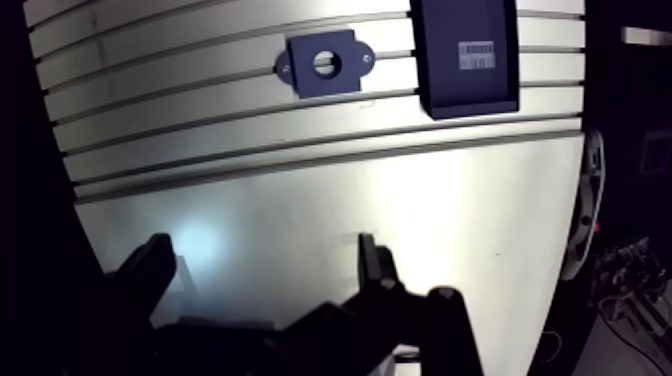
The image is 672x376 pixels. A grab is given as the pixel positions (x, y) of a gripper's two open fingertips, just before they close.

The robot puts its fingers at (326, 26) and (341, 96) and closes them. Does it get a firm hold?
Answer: Yes

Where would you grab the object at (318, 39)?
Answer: [[320, 27], [330, 98]]

